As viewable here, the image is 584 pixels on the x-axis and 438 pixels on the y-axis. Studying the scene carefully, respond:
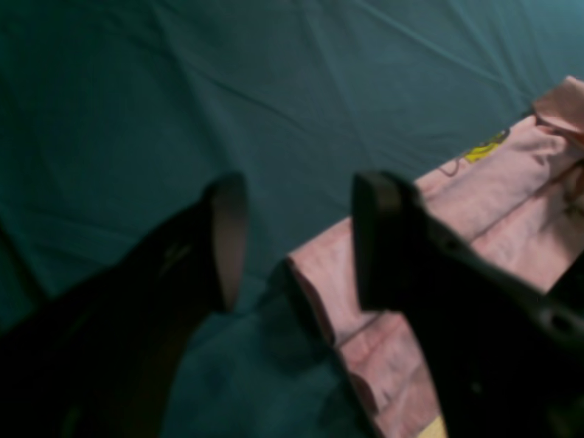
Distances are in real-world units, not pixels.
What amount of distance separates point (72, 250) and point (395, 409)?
0.28 meters

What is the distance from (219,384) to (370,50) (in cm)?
34.3

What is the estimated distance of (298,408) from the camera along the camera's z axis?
26.4cm

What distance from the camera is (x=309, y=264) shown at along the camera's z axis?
0.28 m

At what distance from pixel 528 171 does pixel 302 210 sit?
307 mm

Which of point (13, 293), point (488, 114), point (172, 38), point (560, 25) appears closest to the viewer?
point (13, 293)

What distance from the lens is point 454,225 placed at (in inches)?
13.04

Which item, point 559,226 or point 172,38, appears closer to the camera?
point 172,38

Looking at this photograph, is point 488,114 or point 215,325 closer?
point 215,325

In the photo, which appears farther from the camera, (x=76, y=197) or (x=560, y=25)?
(x=560, y=25)

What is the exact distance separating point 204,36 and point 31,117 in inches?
5.49

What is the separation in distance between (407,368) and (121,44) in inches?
13.67

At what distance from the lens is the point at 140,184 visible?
0.25m

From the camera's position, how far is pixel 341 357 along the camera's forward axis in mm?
279

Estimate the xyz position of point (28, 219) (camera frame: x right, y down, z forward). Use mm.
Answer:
(-168, 0, 219)

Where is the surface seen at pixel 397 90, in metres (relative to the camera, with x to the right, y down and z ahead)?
(0.114, -0.137, 0.350)

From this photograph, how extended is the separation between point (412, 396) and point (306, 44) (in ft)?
1.12

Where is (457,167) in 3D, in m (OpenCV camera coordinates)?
(0.187, -0.058, 0.363)

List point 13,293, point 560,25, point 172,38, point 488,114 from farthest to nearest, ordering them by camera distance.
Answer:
point 560,25 → point 488,114 → point 172,38 → point 13,293

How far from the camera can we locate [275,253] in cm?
27.6

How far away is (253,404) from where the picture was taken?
0.826 feet

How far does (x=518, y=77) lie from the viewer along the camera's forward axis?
0.43 meters

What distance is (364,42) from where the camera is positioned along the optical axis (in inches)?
13.44
